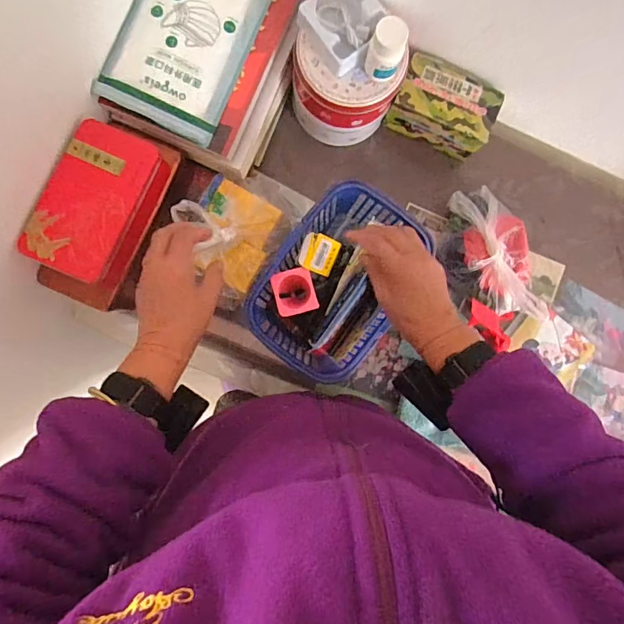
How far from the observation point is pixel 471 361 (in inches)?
15.66

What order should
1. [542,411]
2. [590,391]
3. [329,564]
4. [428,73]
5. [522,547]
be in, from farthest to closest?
[590,391]
[428,73]
[542,411]
[522,547]
[329,564]

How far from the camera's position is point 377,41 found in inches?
17.70

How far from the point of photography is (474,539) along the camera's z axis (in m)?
0.20

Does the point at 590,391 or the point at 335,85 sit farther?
the point at 590,391

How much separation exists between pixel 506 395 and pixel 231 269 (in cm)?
33.8

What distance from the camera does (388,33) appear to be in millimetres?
442

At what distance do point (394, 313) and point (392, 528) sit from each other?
0.845ft

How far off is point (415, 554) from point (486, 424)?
220mm

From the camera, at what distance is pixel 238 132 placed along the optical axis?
1.671 ft

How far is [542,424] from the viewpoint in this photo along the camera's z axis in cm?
35.5

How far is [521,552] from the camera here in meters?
0.20

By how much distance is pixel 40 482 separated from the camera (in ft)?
0.95

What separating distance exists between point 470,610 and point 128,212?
1.521 feet

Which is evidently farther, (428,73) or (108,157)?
(428,73)

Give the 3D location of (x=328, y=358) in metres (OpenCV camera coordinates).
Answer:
(0.022, 0.062, 0.582)

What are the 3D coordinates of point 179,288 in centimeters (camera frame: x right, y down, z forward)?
(-12.0, -2.1, 39.5)

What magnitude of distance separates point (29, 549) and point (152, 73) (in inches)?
18.33

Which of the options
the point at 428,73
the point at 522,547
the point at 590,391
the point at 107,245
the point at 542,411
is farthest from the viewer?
the point at 590,391

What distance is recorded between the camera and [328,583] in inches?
6.77

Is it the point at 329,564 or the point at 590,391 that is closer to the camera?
the point at 329,564

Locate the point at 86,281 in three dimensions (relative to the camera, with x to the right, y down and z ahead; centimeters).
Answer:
(-24.7, -3.3, 47.6)

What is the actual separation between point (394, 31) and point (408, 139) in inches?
7.43
